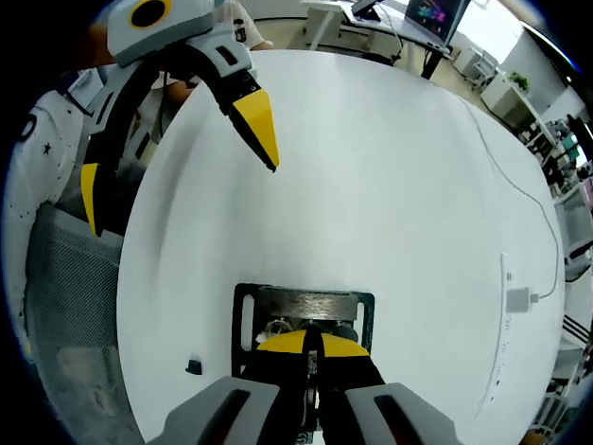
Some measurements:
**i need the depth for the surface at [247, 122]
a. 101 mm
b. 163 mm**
a

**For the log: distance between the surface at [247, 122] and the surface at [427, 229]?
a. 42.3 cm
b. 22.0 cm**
b

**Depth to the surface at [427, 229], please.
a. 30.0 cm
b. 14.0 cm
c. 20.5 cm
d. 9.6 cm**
c

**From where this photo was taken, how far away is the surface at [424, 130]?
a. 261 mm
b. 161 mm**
a

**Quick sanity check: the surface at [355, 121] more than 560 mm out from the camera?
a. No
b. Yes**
a

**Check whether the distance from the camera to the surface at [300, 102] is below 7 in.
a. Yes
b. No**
b

